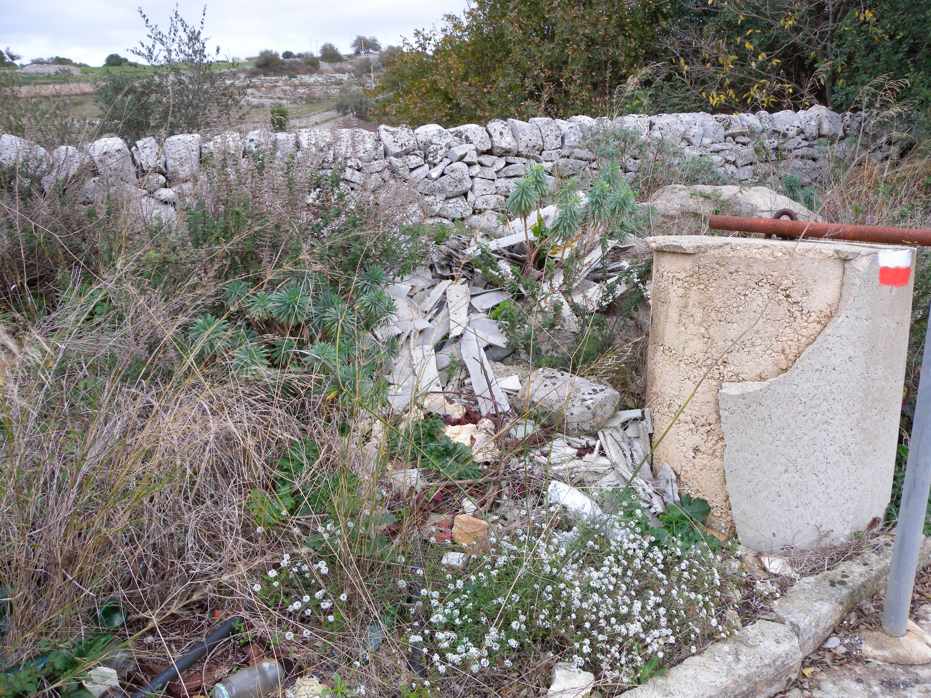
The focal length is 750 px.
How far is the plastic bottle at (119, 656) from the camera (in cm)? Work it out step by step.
Opposite edges: (105, 647), (132, 668)
Actual size ≈ 9.6 cm
Size in pixels = √((132 − 105)² + (668 − 647)²) = 34 px
Distance from the camera = focal length × actual size ÷ size in pixels = 750 × 9.6 ÷ 34 = 211.8 cm
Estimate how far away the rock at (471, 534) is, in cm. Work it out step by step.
Opposite edges: (470, 516), (470, 554)
Actual size ≈ 13.4 cm
Size in pixels = 554 − 516 = 38 px
Distance from the camera = focal length × actual size ÷ size in pixels = 750 × 13.4 ÷ 38 = 264.5 cm
